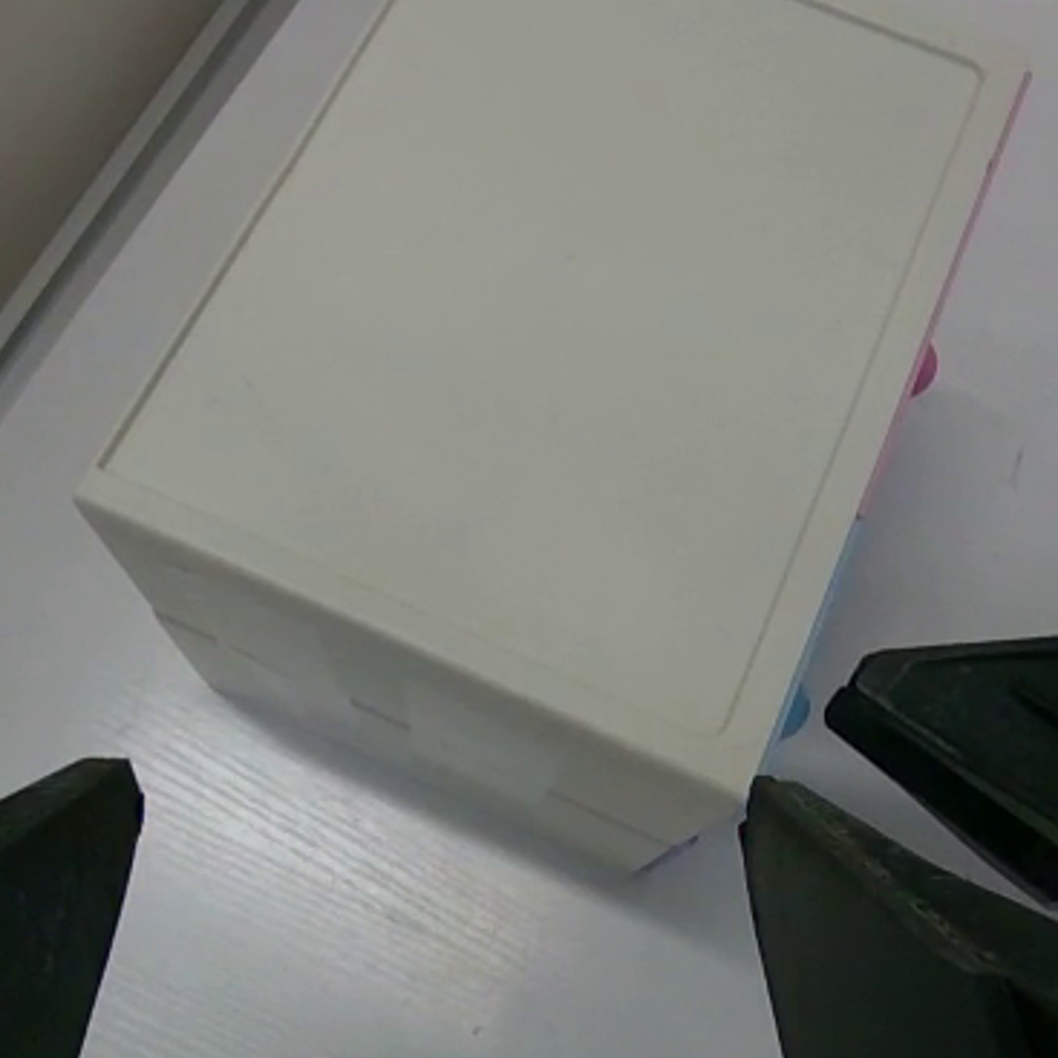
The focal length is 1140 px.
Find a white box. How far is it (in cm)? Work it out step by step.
Location: (482, 485)
Edge pixels: (257, 214), (865, 484)
Size in pixels = √((865 - 257)² + (484 - 214)²) = 665 px
True size ≈ 16.3 cm
Depth = focal length × true size / size in pixels = 1140 × 16.3 / 665 = 27.9 cm
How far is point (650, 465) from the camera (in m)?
0.267
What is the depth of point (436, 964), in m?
0.390
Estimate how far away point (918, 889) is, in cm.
10.2
